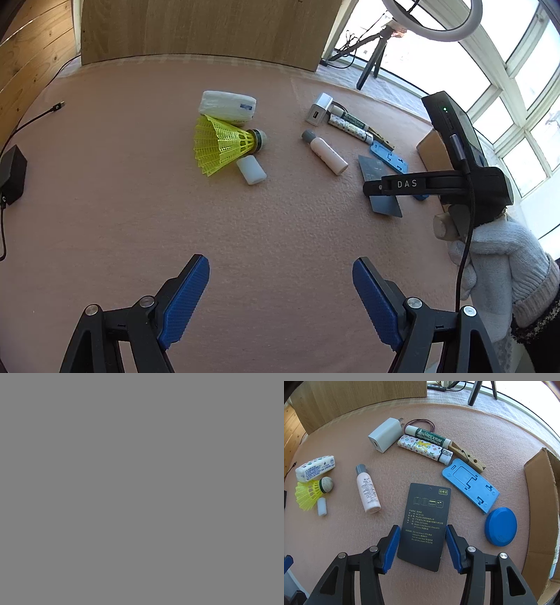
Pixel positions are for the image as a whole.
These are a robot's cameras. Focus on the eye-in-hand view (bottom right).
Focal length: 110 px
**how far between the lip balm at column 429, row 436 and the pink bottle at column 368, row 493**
About 0.112 m.

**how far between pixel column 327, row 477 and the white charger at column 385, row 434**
About 0.122 m.

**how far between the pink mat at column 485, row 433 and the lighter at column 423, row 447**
About 0.129 m.

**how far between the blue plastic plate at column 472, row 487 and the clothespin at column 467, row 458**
About 0.040 m.

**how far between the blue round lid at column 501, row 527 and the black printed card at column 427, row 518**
About 0.093 m.

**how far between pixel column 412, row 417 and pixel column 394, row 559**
About 0.240 m.

